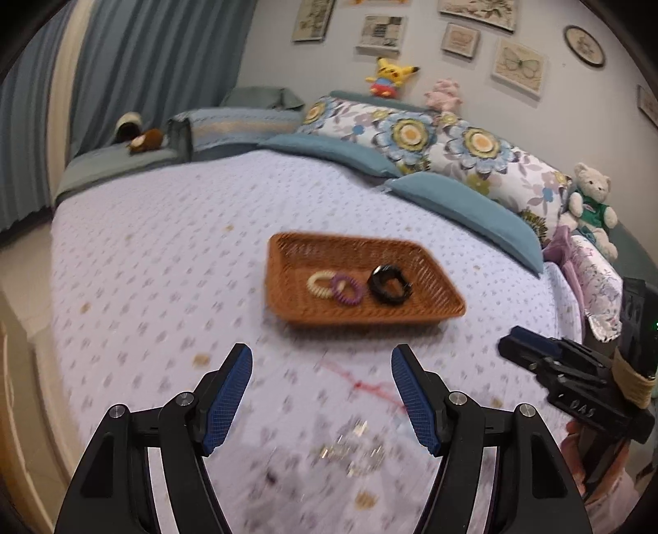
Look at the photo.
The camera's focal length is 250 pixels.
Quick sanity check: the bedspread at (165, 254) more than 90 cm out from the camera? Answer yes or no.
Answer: no
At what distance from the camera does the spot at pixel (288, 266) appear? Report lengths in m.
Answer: Depth: 0.419 m.
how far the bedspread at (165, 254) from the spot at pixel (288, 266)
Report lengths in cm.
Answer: Approximately 22.7 cm.
